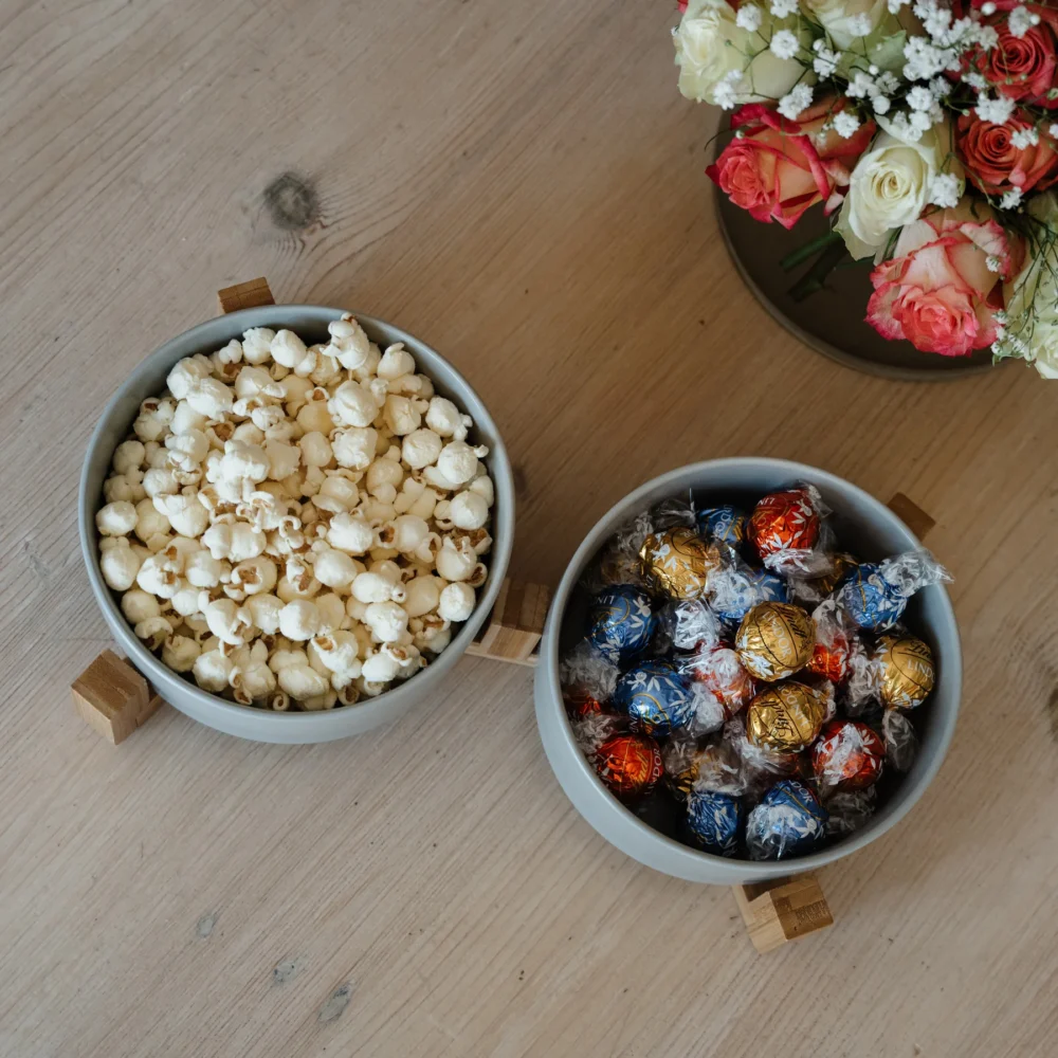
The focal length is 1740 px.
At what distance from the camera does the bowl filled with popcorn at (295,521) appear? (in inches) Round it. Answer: 24 inches
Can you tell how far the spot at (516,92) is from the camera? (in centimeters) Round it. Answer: 71 centimeters
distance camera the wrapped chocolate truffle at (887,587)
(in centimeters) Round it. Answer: 62 centimeters
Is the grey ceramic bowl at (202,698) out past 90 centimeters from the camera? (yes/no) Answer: no
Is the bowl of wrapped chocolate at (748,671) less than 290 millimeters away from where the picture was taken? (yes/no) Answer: no
